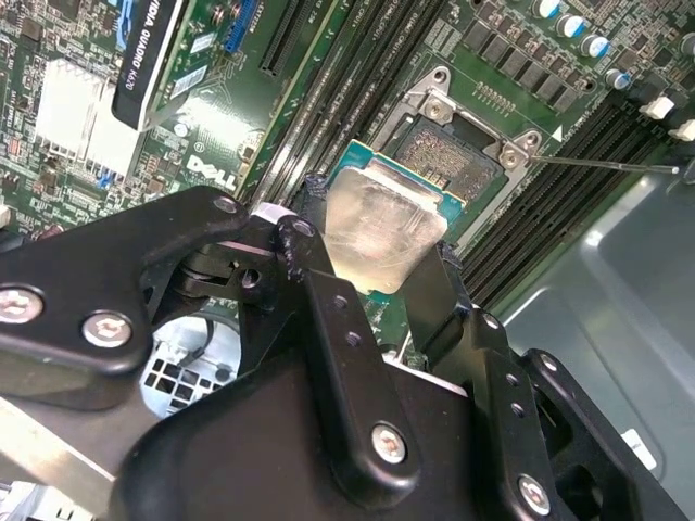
Input: Find which of the spot at pixel column 109, row 161 and the spot at pixel column 491, row 405 lies farther from the camera. Return JSON.
Output: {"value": "spot at pixel column 109, row 161"}
Input: The thin locking lever at pixel column 609, row 165: more than 300 mm from the lens or not? Return JSON.
Output: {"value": false}
Input: the depth at the spot at pixel column 582, row 30 (millimetres)? Return JSON.
Output: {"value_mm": 182}
Input: What's the z-distance of the spot at pixel column 425, row 204 from the camera (millimetres)? Return JSON.
Output: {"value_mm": 142}
Input: what depth is the spot at pixel column 63, row 210 at
(Unit: millimetres) Return JSON.
Output: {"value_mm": 234}
Input: What's the 3D distance the spot at pixel column 109, row 161 to the thin locking lever at pixel column 609, row 165 (millimetres)? Return JSON.
Output: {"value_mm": 242}
Input: the depth at the spot at pixel column 495, row 300 (millimetres)? Return JSON.
Output: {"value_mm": 262}
Input: Measure how far the spot at pixel column 425, row 204 and the spot at pixel column 495, row 300 are from each other. (Unit: millimetres) Return JSON.
Output: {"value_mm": 143}
